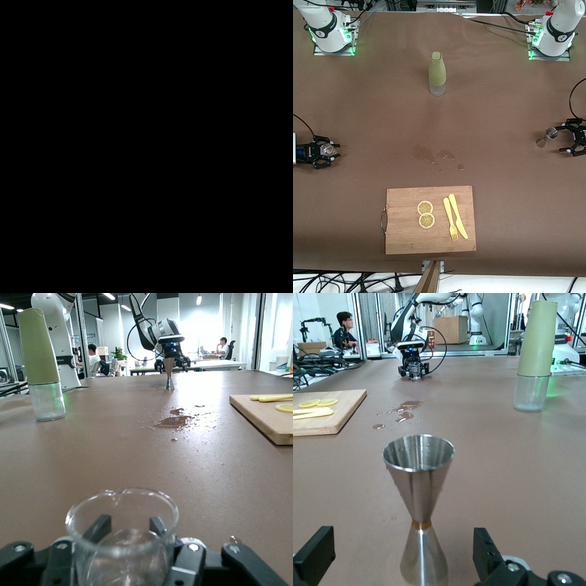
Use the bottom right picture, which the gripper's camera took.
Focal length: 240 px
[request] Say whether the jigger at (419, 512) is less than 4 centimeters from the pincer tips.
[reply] yes
